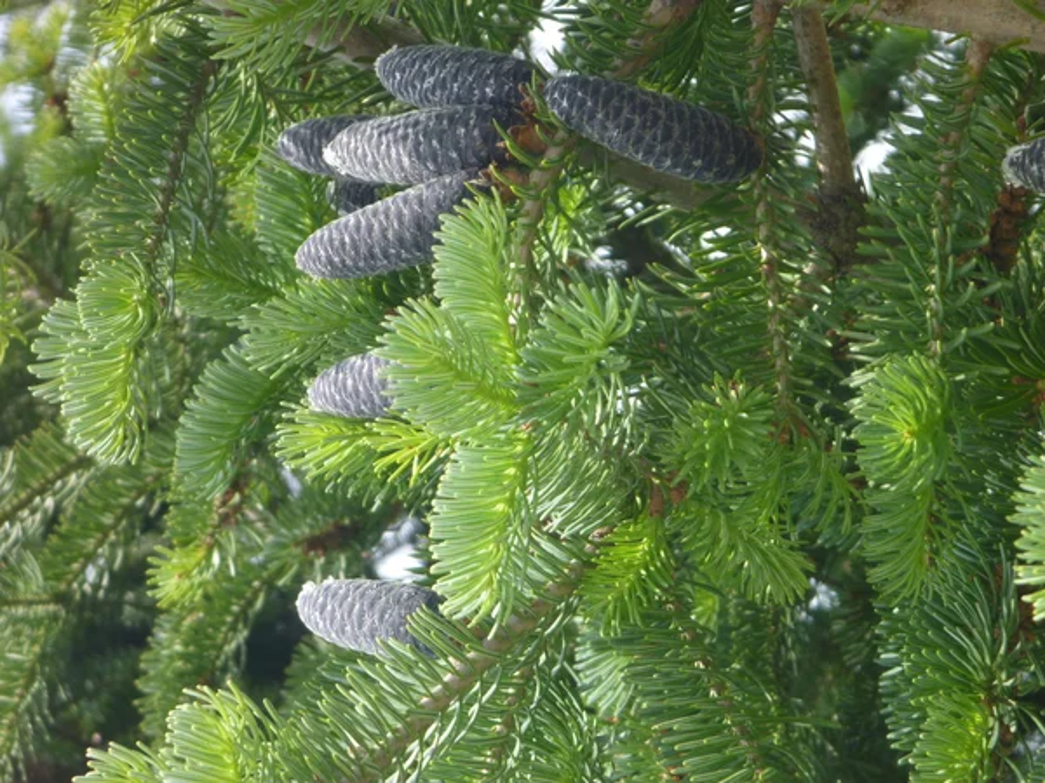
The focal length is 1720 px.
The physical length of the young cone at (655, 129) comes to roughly 0.07 metres.
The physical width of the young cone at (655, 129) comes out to 0.02 metres.
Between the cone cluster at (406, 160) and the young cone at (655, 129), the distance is 0.08 metres.
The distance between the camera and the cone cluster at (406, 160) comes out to 0.55 metres.
